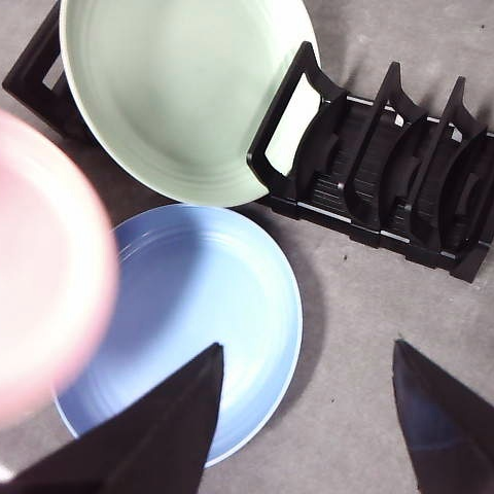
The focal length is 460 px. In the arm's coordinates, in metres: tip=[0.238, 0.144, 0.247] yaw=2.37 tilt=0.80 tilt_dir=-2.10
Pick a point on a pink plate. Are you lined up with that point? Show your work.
Pink plate: at (42, 241)
Spot straight below the gripper: (382, 411)
Offset right in the image ~ -0.204 m
Offset up in the image ~ 0.099 m
Image right, in the arm's axes = (cos(yaw), sin(yaw)) = (cos(2.37), sin(2.37)) = (-0.717, 0.697)
Image up, in the arm's axes = (-sin(yaw), cos(yaw)) = (-0.697, -0.717)
Move = offset right * image right + offset up * image up = -0.204 * (-0.717, 0.697) + 0.099 * (-0.697, -0.717) = (0.077, -0.213) m
Goal = tip + move = (0.238, 0.144) + (0.077, -0.213) = (0.315, -0.069) m
Distance to move = sqrt(0.077**2 + (-0.213)**2) = 0.226 m
Lined up (within 0.02 m)? 0.226 >= 0.02, so no
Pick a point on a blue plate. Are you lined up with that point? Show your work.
Blue plate: at (207, 278)
Spot straight below the gripper: (382, 411)
Offset right in the image ~ -0.132 m
Offset up in the image ~ 0.100 m
Image right, in the arm's axes = (cos(yaw), sin(yaw)) = (cos(2.37), sin(2.37)) = (-0.717, 0.697)
Image up, in the arm's axes = (-sin(yaw), cos(yaw)) = (-0.697, -0.717)
Move = offset right * image right + offset up * image up = -0.132 * (-0.717, 0.697) + 0.100 * (-0.697, -0.717) = (0.025, -0.164) m
Goal = tip + move = (0.238, 0.144) + (0.025, -0.164) = (0.263, -0.020) m
Distance to move = sqrt(0.025**2 + (-0.164)**2) = 0.166 m
Lined up (within 0.02 m)? 0.166 >= 0.02, so no
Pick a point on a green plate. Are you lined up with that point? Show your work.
Green plate: at (175, 79)
Spot straight below the gripper: (382, 411)
Offset right in the image ~ -0.130 m
Offset up in the image ~ 0.225 m
Image right, in the arm's axes = (cos(yaw), sin(yaw)) = (cos(2.37), sin(2.37)) = (-0.717, 0.697)
Image up, in the arm's axes = (-sin(yaw), cos(yaw)) = (-0.697, -0.717)
Move = offset right * image right + offset up * image up = -0.130 * (-0.717, 0.697) + 0.225 * (-0.697, -0.717) = (-0.064, -0.252) m
Goal = tip + move = (0.238, 0.144) + (-0.064, -0.252) = (0.174, -0.108) m
Distance to move = sqrt((-0.064)**2 + (-0.252)**2) = 0.260 m
Lined up (within 0.02 m)? 0.260 >= 0.02, so no
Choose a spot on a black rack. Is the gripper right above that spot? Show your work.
Black rack: at (415, 184)
Spot straight below the gripper: (382, 411)
Offset right in the image ~ 0.035 m
Offset up in the image ~ 0.130 m
Image right, in the arm's axes = (cos(yaw), sin(yaw)) = (cos(2.37), sin(2.37)) = (-0.717, 0.697)
Image up, in the arm's axes = (-sin(yaw), cos(yaw)) = (-0.697, -0.717)
Move = offset right * image right + offset up * image up = 0.035 * (-0.717, 0.697) + 0.130 * (-0.697, -0.717) = (-0.116, -0.069) m
Goal = tip + move = (0.238, 0.144) + (-0.116, -0.069) = (0.122, 0.075) m
Distance to move = sqrt((-0.116)**2 + (-0.069)**2) = 0.135 m
Lined up (within 0.02 m)? 0.135 >= 0.02, so no
